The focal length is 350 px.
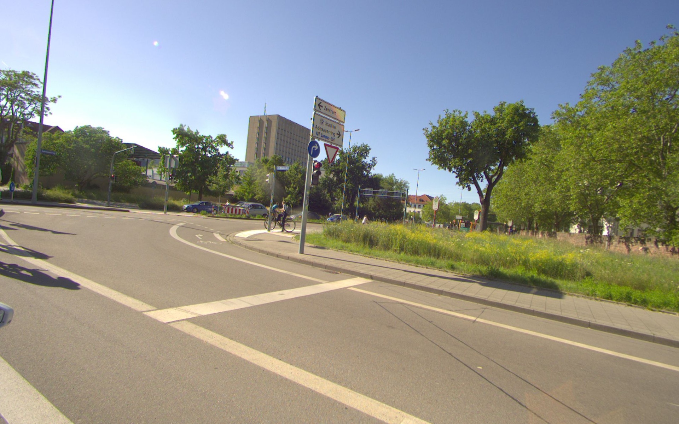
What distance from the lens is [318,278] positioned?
28.9ft

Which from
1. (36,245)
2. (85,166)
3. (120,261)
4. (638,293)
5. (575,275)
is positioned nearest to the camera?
(120,261)

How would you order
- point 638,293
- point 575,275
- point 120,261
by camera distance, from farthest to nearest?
point 575,275 > point 638,293 > point 120,261

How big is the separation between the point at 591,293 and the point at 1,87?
7020 cm

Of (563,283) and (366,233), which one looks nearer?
(563,283)

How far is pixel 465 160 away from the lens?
24.6 m

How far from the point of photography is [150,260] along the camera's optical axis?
8.29 meters

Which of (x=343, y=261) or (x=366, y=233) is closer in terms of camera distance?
(x=343, y=261)

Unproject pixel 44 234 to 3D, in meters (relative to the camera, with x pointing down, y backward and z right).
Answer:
(0.37, -9.96, -8.48)

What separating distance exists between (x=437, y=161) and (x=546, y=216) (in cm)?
4350

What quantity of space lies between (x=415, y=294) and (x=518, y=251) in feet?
19.3

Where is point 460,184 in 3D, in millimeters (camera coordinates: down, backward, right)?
(-2669, -26109, 8927)

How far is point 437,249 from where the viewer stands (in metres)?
13.5

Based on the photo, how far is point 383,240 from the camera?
1461 centimetres

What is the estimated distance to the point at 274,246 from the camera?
13.5 meters

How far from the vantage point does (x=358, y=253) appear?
13.4 meters

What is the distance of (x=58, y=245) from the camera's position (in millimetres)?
8647

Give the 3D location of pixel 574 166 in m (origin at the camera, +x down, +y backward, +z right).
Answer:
(-5.09, -33.52, 22.42)

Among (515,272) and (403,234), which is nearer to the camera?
(515,272)

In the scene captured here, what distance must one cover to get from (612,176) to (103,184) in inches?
2522

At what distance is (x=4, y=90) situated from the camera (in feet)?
161

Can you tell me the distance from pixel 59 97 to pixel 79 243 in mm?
62896

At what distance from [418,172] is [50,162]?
196 ft
